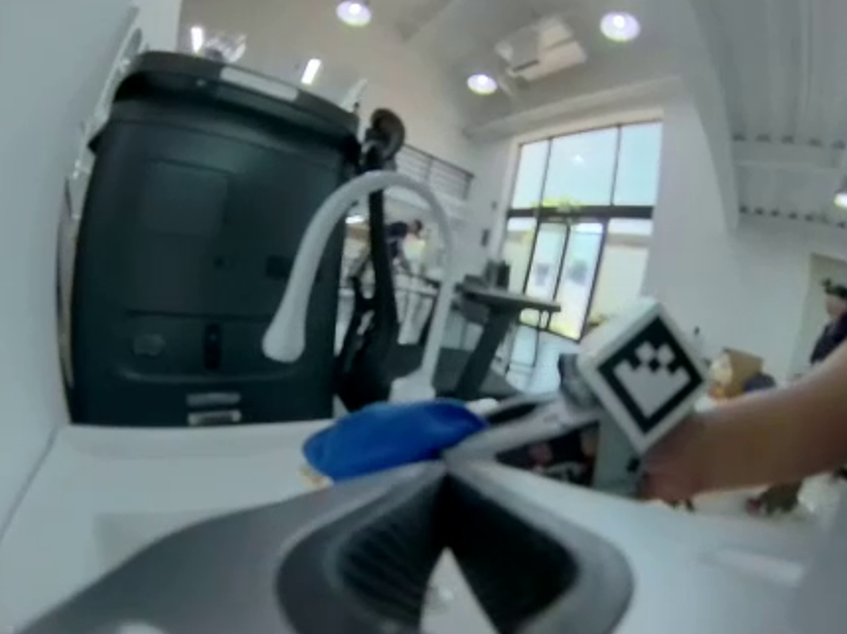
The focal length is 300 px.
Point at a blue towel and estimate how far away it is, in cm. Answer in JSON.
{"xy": [389, 433], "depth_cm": 19.4}
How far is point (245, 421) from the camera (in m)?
0.518
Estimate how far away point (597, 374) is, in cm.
15.7
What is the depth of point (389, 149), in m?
0.661
